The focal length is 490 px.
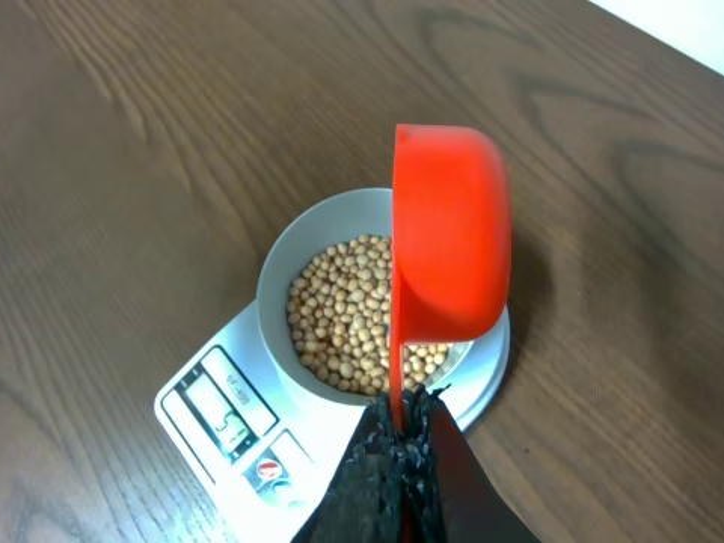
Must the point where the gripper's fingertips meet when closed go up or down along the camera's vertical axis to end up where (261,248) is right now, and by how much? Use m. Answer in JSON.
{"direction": "up", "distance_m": 0.052}

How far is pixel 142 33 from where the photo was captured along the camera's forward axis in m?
0.480

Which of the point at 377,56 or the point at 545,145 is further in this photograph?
the point at 377,56

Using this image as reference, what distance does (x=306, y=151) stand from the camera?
1.297 feet

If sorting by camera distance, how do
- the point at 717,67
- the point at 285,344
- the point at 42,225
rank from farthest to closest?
the point at 42,225, the point at 717,67, the point at 285,344

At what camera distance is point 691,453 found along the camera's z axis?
27.2 cm

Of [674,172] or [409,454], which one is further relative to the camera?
[674,172]

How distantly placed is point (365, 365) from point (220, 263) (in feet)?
0.525

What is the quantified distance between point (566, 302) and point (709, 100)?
0.197m

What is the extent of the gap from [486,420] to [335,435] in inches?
3.67

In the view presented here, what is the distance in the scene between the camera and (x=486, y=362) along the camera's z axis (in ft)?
0.905

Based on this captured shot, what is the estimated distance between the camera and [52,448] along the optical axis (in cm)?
34.7

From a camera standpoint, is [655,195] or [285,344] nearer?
[285,344]

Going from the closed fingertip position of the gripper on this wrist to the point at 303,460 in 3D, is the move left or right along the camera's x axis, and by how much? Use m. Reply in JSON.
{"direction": "left", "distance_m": 0.039}

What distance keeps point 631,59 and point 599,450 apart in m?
0.298

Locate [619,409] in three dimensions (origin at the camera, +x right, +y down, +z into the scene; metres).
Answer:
(0.156, 0.084, 0.287)

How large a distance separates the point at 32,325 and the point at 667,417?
447 mm

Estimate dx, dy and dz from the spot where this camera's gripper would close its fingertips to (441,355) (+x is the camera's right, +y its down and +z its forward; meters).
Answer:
(0.039, 0.012, 0.176)

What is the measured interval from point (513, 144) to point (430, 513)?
0.346 m

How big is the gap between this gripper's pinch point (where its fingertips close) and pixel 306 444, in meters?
0.213

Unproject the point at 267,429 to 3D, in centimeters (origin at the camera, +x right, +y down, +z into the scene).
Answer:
(-5.7, 9.6, 30.2)

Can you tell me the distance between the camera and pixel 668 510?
26.4 cm

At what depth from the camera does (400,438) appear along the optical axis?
0.278 feet

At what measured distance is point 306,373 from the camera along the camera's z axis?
0.865 ft

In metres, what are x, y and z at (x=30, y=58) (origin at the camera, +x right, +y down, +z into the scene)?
(-0.323, -0.209, 0.495)

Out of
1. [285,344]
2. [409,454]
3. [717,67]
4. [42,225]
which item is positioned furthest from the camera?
[42,225]

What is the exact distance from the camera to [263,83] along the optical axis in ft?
1.409
